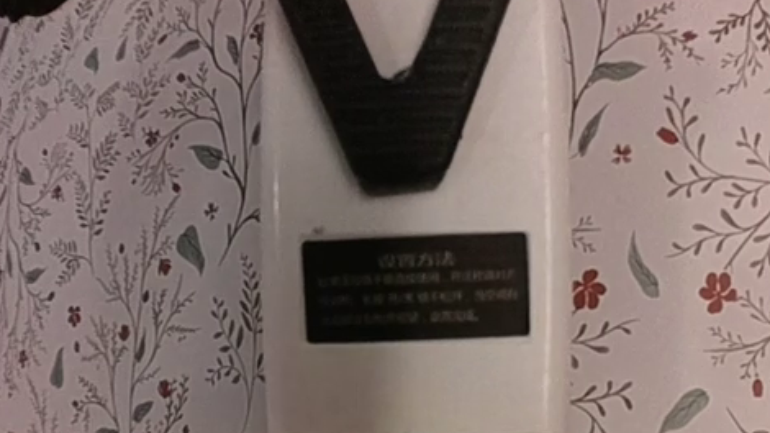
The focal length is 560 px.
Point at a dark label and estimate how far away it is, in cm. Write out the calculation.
Pixel: (448, 286)
Opposite edges: (306, 292), (528, 284)
Apparent size = √((528 - 306)² + (292 - 284)²) = 222 px
True size ≈ 3.6 cm
Distance = focal length · true size / apparent size = 560 · 3.6 / 222 = 9.1 cm
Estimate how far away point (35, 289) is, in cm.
37.9
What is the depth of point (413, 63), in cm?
8.5
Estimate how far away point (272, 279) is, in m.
0.092
